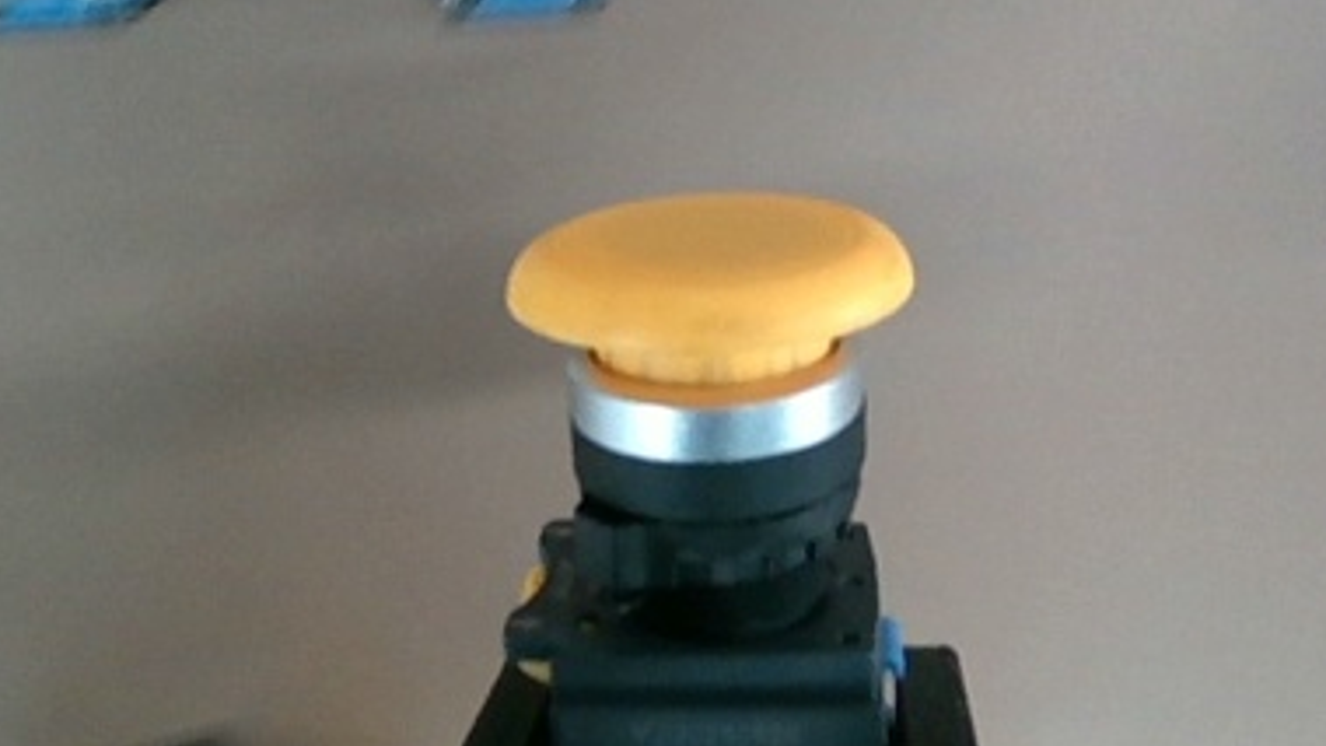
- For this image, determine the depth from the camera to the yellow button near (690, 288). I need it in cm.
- approximately 12.5 cm
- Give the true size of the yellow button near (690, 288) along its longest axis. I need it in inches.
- approximately 1.5 in
